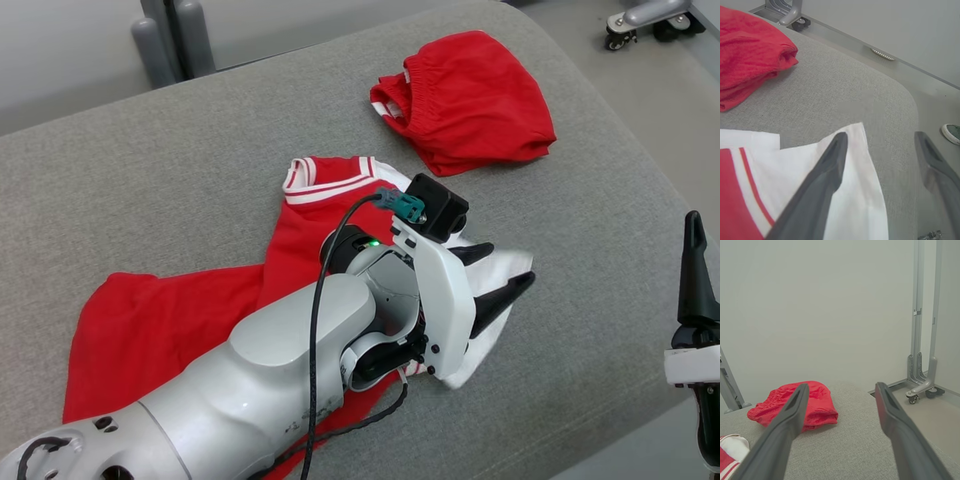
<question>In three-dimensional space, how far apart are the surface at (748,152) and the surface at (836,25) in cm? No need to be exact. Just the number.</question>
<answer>94</answer>
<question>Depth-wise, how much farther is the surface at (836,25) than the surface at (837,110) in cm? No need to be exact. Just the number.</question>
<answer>68</answer>
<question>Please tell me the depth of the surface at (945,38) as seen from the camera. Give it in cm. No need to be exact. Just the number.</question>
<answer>79</answer>
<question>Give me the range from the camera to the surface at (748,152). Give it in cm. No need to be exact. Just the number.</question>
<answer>19</answer>
